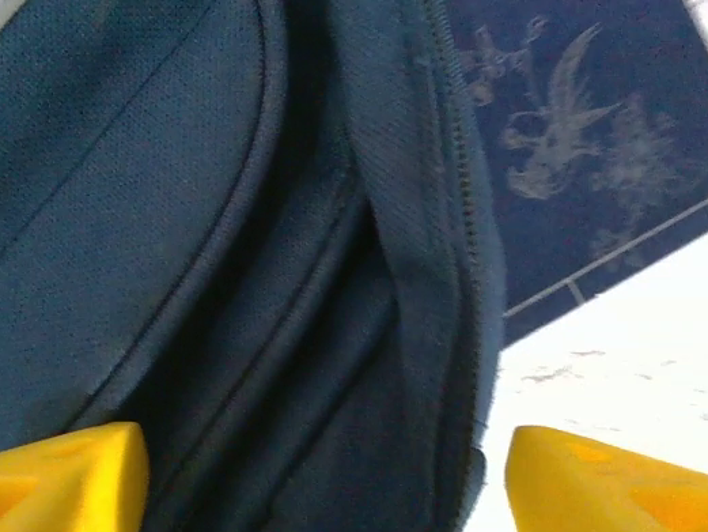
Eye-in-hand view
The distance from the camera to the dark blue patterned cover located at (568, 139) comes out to six inches.
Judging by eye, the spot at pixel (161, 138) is four inches from the camera.
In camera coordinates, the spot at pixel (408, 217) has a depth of three inches.
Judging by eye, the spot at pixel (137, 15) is four inches from the camera.
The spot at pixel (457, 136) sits three inches from the camera.
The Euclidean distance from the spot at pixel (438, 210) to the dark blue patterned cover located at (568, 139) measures four inches.
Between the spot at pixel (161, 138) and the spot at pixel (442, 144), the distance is two inches.
